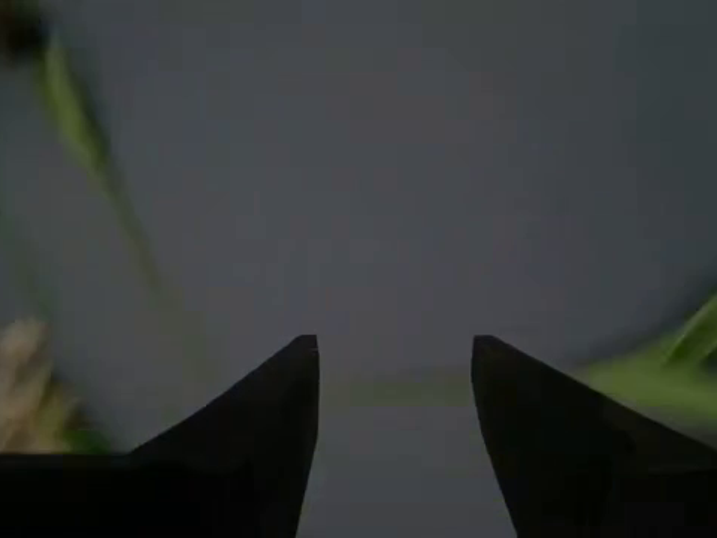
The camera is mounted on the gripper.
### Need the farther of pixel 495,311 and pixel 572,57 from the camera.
Looks like pixel 495,311.

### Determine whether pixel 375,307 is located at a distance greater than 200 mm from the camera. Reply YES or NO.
YES

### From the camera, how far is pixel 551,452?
Maybe 72 mm.

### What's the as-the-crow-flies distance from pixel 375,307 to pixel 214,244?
Somewhere around 125 mm.

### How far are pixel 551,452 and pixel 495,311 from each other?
approx 169 mm

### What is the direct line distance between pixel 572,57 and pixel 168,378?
They're about 360 mm apart.

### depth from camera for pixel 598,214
That's 203 mm.

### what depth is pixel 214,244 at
That's 327 mm.

